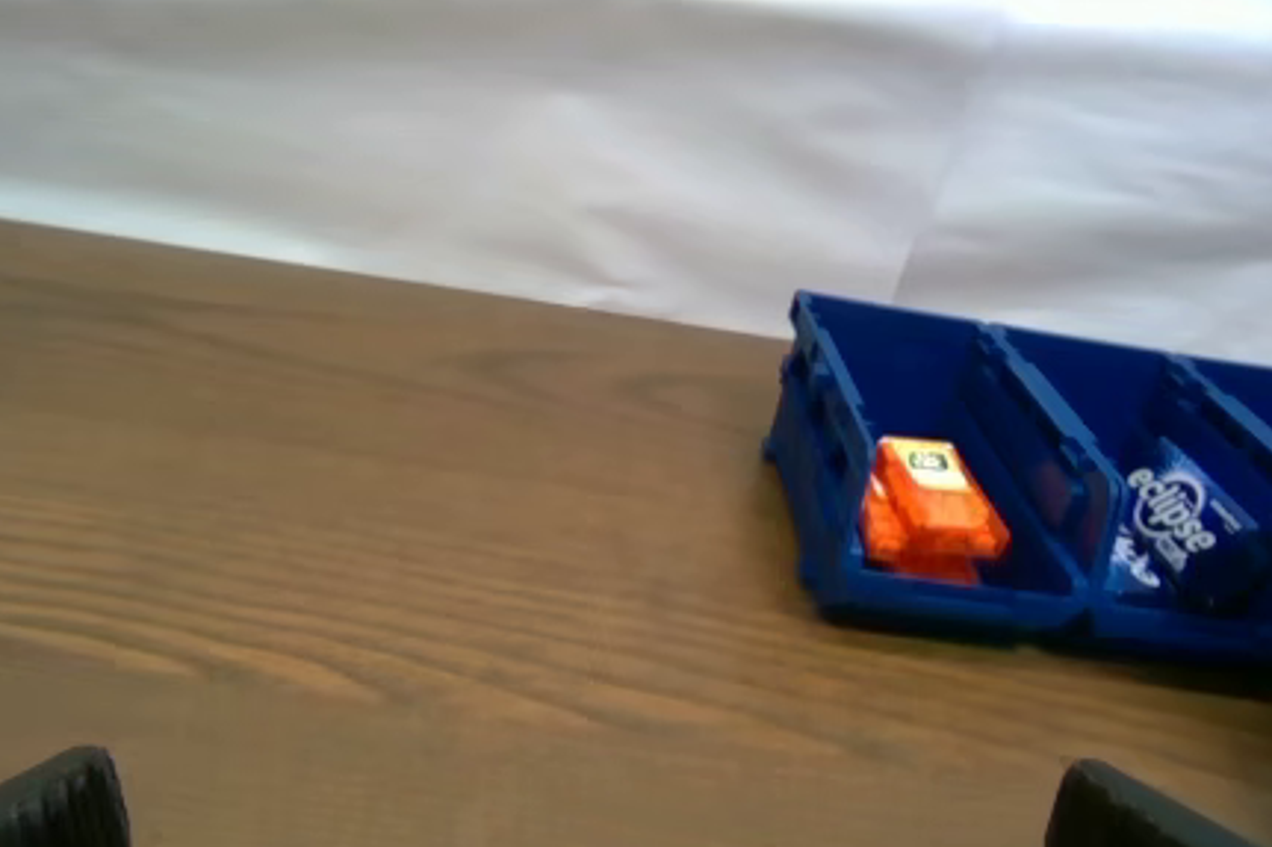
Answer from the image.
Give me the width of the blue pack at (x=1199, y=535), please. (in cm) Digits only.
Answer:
4.1
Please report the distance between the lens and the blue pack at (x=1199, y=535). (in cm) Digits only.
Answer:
40.3
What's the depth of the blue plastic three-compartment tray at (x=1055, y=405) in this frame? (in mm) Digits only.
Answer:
403
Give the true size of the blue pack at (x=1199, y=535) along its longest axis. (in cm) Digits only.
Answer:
7.5
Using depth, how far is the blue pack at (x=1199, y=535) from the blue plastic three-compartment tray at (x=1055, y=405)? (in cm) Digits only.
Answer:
8.3
